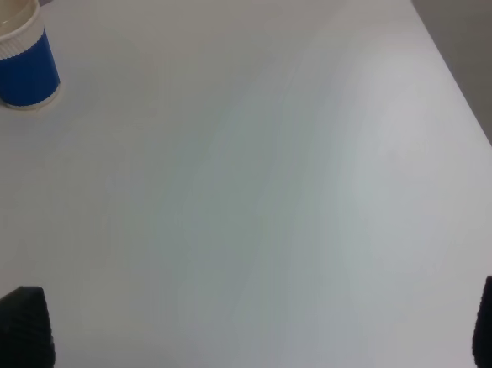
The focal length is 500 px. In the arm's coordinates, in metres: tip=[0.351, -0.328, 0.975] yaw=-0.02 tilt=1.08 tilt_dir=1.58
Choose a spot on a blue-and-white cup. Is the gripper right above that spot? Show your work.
Blue-and-white cup: pixel (16, 63)
Where the gripper would land: below the picture
Gap right in the picture ≈ -0.206 m
Gap up in the picture ≈ 0.312 m
Picture right, in the arm's axes = (cos(yaw), sin(yaw)) = (cos(-0.02), sin(-0.02)) = (1.000, -0.020)
Picture up, in the arm's axes = (-sin(yaw), cos(yaw)) = (0.020, 1.000)
Move = gap right × picture right + gap up × picture up = -0.206 × (1.000, -0.020) + 0.312 × (0.020, 1.000) = (-0.200, 0.316) m
Goal = tip + move = (0.351, -0.328) + (-0.200, 0.316) = (0.151, -0.012) m
Length of the move = √((-0.200)² + 0.316²) = 0.374 m
Lined up (within 0.02 m)? 0.374 ≥ 0.02, so no
